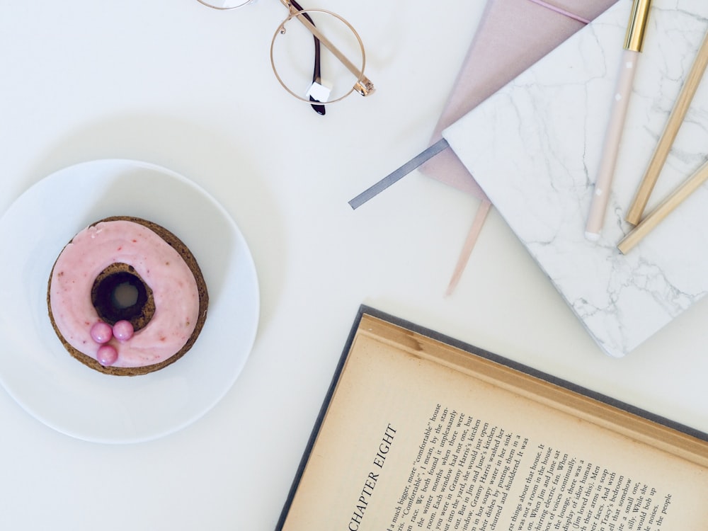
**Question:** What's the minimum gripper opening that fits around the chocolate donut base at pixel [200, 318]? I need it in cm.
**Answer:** Just about 7.8 cm.

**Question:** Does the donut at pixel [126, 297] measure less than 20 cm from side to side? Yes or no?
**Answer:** yes

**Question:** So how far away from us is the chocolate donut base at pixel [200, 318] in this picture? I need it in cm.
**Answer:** Depth: 38.1 cm.

